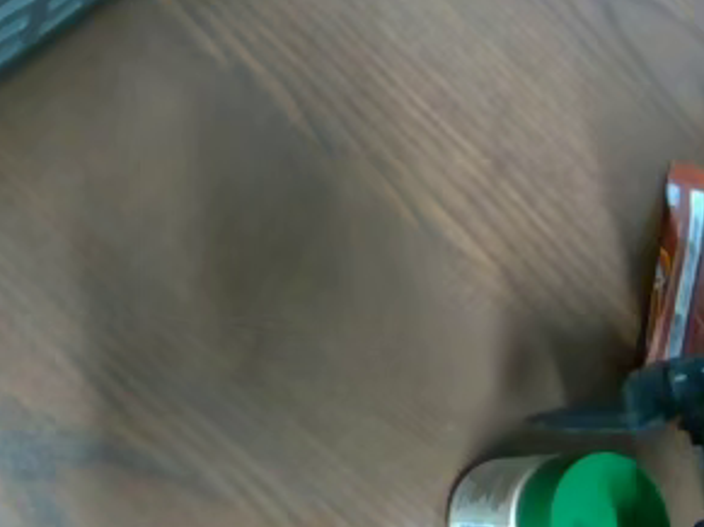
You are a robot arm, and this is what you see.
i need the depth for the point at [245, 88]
roughly 41.8 cm
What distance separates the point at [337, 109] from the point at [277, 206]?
roughly 7.1 cm
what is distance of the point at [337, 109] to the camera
roughly 43.9 cm
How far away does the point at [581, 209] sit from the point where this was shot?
roughly 49.6 cm
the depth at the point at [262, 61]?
roughly 42.7 cm
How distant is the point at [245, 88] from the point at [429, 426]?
roughly 20.3 cm
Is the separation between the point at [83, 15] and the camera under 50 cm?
yep
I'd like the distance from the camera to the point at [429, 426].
roughly 41.0 cm
